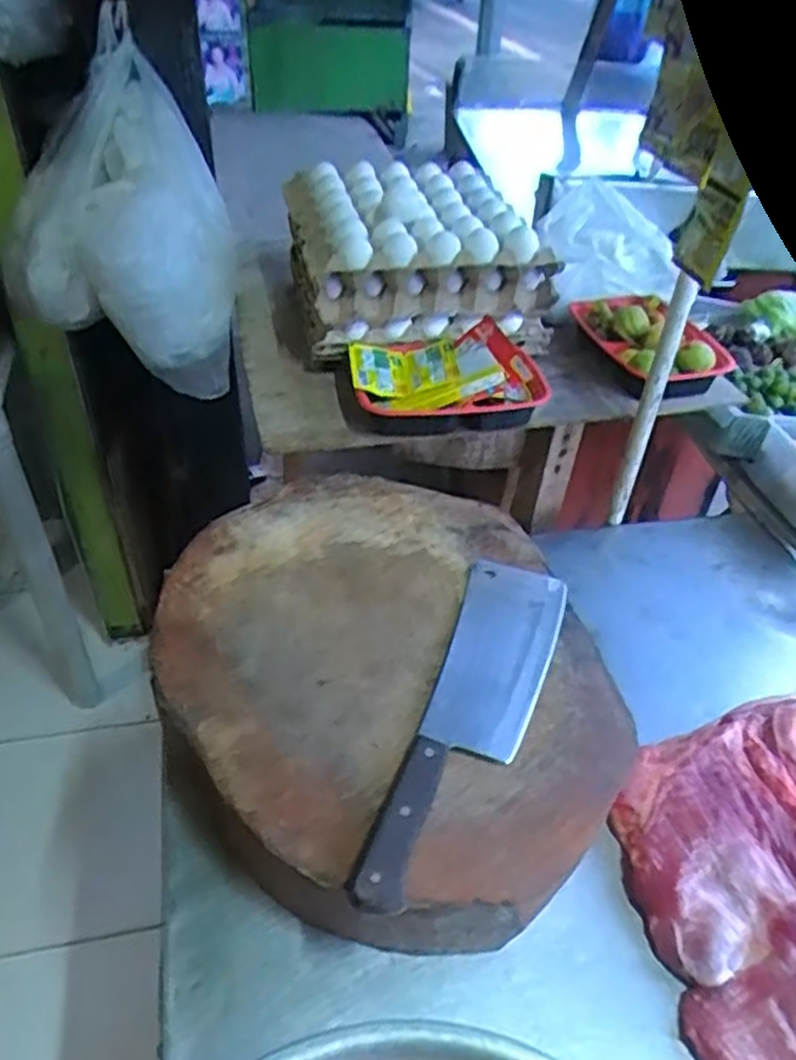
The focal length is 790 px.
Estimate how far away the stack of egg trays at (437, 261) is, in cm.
100.4
